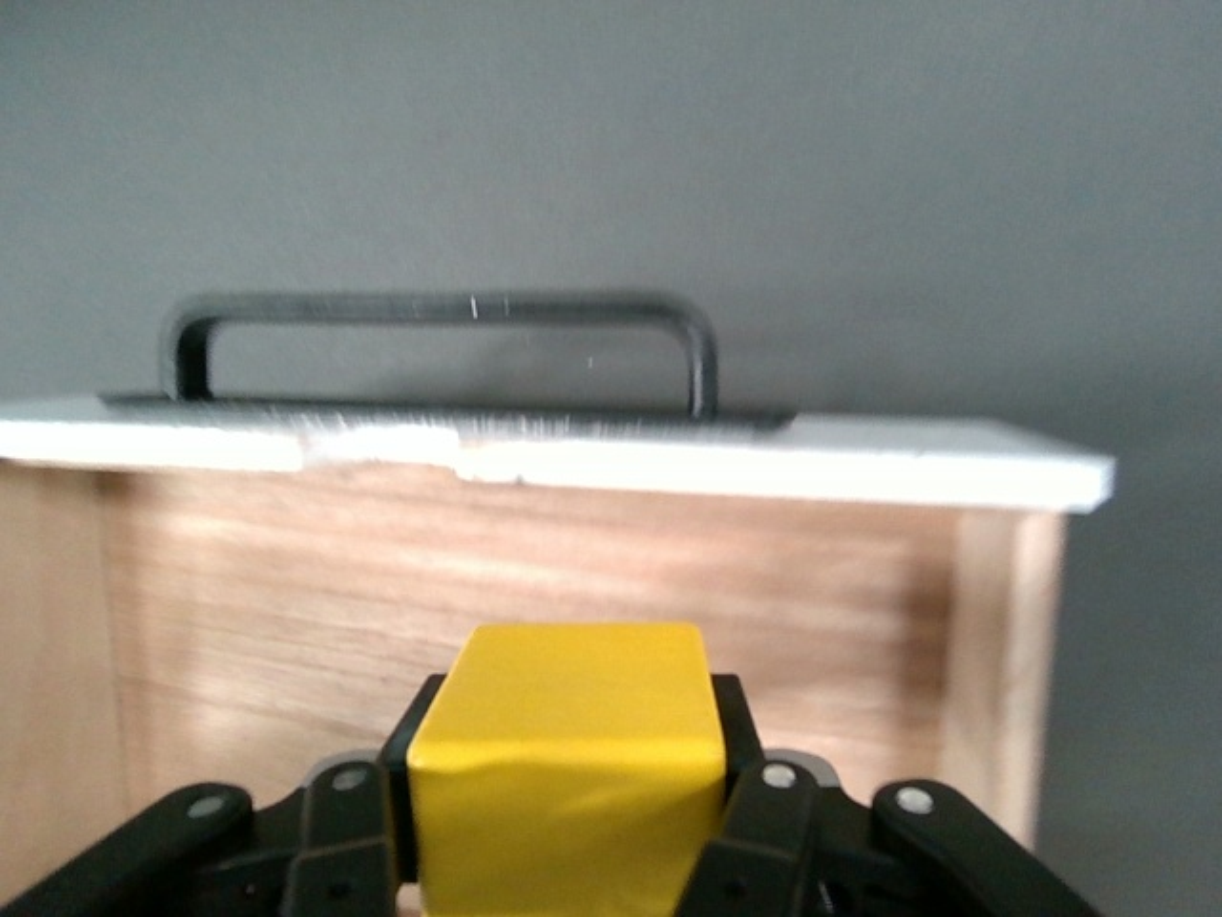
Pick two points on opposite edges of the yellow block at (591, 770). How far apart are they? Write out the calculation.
Actual size: about 4.7 cm
Opposite edges: (409, 770), (724, 770)
Apparent size = 724 - 409 = 315 px
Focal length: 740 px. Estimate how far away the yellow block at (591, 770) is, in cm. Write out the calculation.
Distance from the camera = focal length * actual size / apparent size = 740 * 4.7 / 315 = 11.0 cm
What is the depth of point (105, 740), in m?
0.286
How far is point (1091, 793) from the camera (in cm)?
34.1
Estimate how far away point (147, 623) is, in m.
0.287
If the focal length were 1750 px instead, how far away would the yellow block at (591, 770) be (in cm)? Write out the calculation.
Distance from the camera = focal length * actual size / apparent size = 1750 * 4.7 / 315 = 26.1 cm
